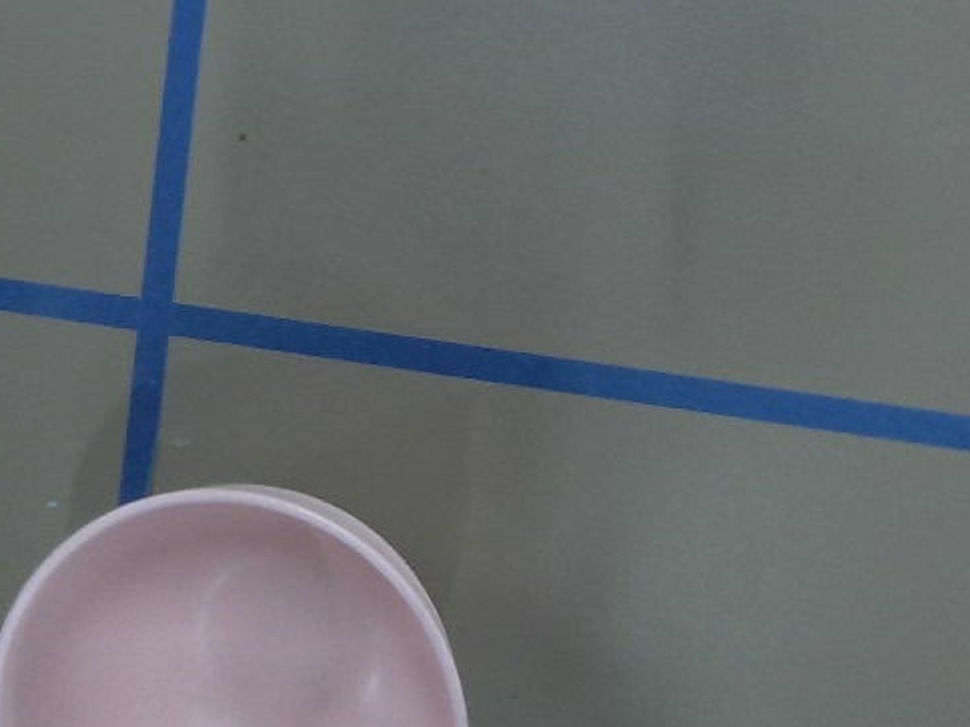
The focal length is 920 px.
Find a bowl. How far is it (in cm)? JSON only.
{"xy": [213, 631], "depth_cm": 25.2}
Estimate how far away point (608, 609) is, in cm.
28.5
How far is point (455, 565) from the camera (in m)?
0.29
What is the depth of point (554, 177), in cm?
27.9
